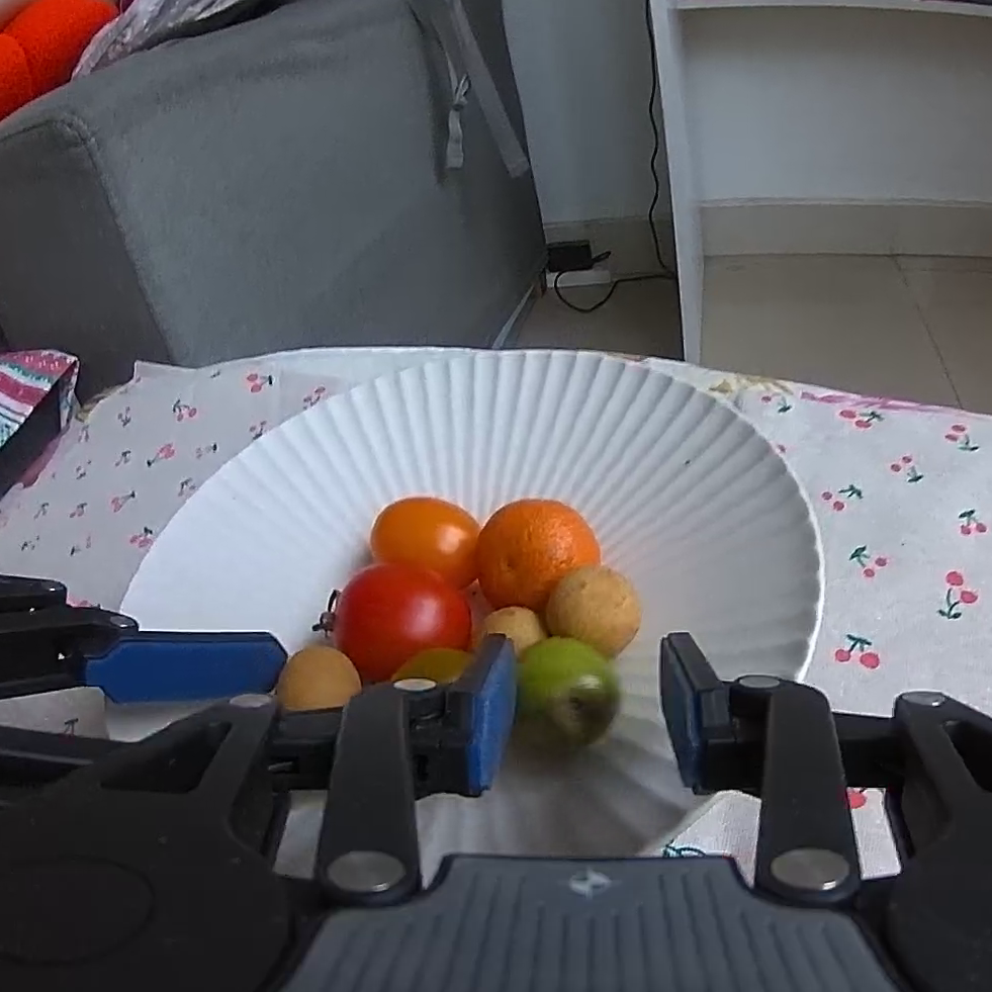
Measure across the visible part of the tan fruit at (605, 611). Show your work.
Physical span: about 2.4 cm
Endpoints: (554, 590), (639, 625)
Span in the image = sqrt((639 - 554)^2 + (625 - 590)^2) = 92 px
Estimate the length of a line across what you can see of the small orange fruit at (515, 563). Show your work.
Physical span: about 3.5 cm
Endpoints: (482, 591), (576, 513)
Span in the image = sqrt((576 - 482)^2 + (591 - 513)^2) = 122 px
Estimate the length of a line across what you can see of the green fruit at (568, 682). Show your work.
Physical span: about 2.6 cm
Endpoints: (566, 747), (571, 639)
Span in the image = sqrt((571 - 566)^2 + (747 - 639)^2) = 108 px
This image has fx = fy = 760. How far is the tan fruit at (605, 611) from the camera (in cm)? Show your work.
Depth = focal length * physical span / span in the image = 760 * 2.4 / 92 = 19.8 cm
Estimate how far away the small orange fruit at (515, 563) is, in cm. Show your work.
Depth = focal length * physical span / span in the image = 760 * 3.5 / 122 = 21.8 cm
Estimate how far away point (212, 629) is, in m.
0.212
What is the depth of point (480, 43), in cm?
83.5
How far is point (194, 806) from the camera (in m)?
0.061
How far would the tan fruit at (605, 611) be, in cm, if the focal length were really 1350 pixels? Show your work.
Depth = focal length * physical span / span in the image = 1350 * 2.4 / 92 = 35.2 cm
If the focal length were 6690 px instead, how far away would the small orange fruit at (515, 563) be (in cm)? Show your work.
Depth = focal length * physical span / span in the image = 6690 * 3.5 / 122 = 191.9 cm
